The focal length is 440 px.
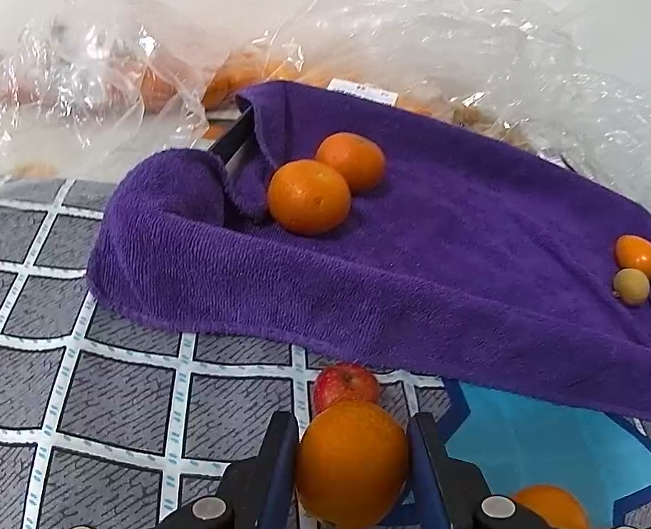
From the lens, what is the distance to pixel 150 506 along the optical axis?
10.7 cm

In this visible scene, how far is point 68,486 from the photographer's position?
0.339 feet

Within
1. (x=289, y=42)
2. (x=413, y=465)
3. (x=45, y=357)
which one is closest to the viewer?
(x=413, y=465)

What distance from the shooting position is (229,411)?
0.140 m

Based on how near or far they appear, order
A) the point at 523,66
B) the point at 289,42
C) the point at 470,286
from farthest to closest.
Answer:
the point at 523,66 → the point at 289,42 → the point at 470,286

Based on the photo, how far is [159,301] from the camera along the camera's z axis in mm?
155

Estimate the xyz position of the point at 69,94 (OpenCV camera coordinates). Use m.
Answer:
(-0.166, -0.114, 0.236)

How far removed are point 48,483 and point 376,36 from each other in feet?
1.282

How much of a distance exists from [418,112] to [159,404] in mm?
294

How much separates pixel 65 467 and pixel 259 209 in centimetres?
14.2

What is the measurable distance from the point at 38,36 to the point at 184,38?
0.381ft

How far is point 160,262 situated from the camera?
0.149m

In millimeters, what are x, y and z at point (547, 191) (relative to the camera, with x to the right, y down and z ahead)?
(175, -62, 314)

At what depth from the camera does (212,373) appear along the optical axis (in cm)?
15.1

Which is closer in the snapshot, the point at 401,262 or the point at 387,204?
the point at 401,262

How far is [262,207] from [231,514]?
0.515ft

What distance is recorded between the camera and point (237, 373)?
0.503 ft

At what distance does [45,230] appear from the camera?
0.596 ft

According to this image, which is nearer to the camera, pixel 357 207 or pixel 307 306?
pixel 307 306

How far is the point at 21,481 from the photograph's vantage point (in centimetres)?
9.9

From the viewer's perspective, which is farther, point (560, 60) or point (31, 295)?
point (560, 60)

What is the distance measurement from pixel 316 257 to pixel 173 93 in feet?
0.591

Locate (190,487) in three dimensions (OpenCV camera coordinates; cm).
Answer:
(-4.2, 6.6, 11.6)
